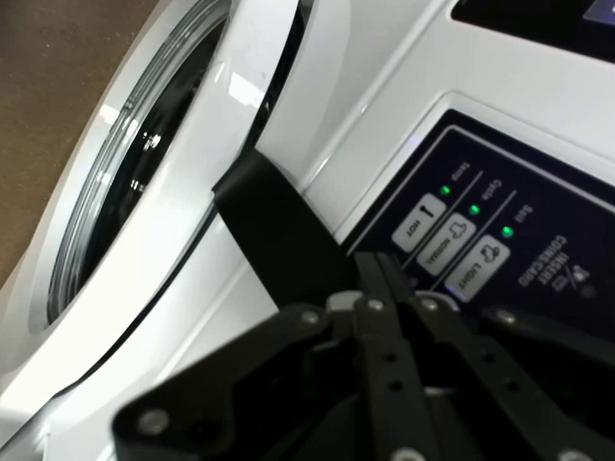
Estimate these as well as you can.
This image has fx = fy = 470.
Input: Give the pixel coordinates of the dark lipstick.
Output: Dark lipstick not found
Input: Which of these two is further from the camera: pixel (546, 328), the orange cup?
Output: Orange cup not visible
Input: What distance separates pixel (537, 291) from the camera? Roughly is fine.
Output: 15 cm
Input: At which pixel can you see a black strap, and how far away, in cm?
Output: (284, 231), 22 cm
